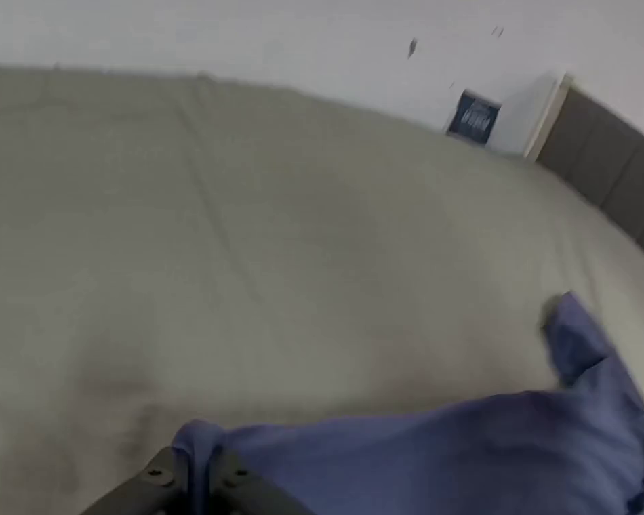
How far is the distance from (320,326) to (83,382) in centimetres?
17.5

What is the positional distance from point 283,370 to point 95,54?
87.5 centimetres

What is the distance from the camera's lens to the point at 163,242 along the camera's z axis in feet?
0.984

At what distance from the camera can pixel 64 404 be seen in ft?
0.555

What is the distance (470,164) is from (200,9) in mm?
702

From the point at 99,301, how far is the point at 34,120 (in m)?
0.363

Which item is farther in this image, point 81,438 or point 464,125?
point 464,125

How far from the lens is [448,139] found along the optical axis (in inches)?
39.32

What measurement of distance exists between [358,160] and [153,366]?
476 millimetres

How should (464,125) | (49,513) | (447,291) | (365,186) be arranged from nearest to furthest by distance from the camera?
1. (49,513)
2. (447,291)
3. (365,186)
4. (464,125)

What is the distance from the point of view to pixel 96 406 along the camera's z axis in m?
0.177

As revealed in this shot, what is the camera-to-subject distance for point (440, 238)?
1.596 ft

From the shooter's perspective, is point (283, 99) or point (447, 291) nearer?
point (447, 291)

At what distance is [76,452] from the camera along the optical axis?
0.502 feet

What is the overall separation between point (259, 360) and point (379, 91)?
0.965 m

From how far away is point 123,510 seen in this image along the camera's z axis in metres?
0.061

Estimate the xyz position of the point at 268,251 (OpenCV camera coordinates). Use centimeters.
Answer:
(-4.7, -0.6, 34.1)

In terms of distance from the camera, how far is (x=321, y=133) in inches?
25.75

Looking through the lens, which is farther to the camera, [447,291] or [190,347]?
[447,291]

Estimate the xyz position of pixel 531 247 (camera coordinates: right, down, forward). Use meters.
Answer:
(0.354, -0.020, 0.600)

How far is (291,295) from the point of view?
30.9 cm

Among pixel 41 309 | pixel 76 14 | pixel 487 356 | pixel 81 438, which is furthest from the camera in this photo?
pixel 76 14

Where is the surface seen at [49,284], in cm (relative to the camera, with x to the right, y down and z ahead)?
(-19.0, 1.7, 22.3)
